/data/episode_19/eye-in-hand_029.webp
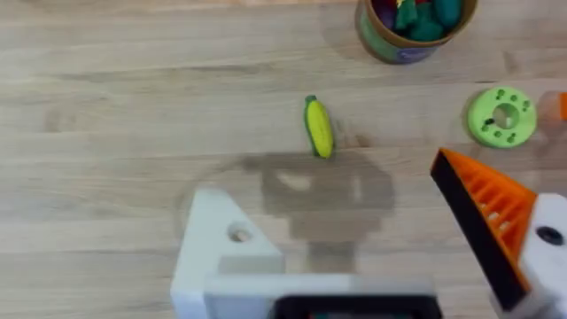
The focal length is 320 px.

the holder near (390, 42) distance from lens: 45.2 cm
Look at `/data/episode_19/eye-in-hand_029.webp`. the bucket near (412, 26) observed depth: 45.3 cm
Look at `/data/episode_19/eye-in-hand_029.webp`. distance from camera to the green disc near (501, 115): 49.5 cm
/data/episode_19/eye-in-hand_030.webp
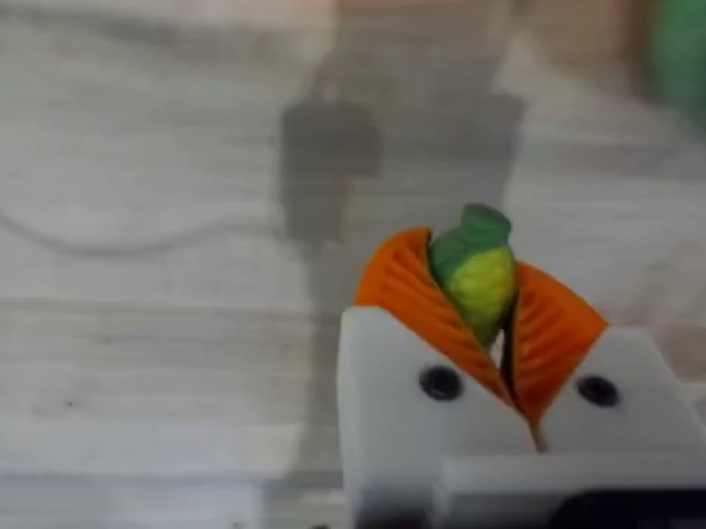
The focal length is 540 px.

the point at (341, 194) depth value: 26.7 cm
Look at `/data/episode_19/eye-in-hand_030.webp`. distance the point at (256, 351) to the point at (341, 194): 10.5 cm
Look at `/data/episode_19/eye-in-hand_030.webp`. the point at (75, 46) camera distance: 22.1 cm
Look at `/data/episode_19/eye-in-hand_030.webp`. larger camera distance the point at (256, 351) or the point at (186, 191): the point at (256, 351)
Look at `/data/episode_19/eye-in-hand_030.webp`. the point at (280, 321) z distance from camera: 29.7 cm
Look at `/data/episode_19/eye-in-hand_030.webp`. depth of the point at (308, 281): 28.8 cm
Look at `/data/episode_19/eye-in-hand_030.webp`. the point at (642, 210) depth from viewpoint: 29.3 cm
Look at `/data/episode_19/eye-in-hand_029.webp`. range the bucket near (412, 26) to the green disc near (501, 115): 20.0 cm
